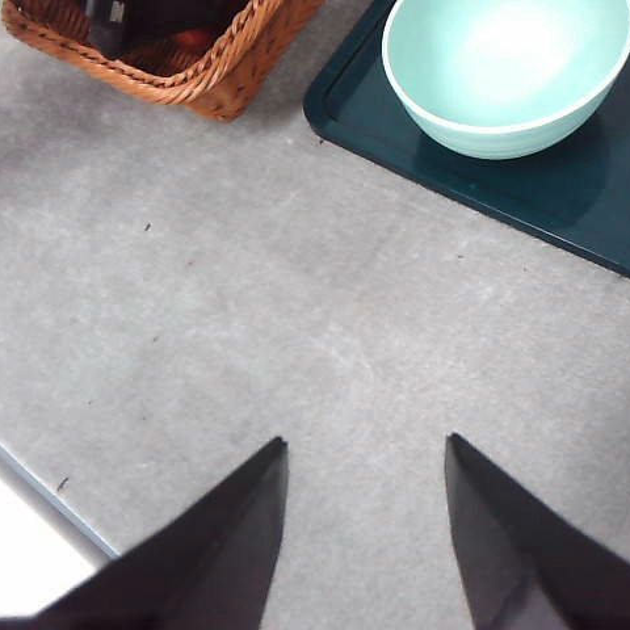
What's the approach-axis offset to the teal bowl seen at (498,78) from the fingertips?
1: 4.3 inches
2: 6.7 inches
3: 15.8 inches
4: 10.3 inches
4
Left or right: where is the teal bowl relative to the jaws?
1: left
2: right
2
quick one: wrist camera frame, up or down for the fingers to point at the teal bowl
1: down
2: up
2
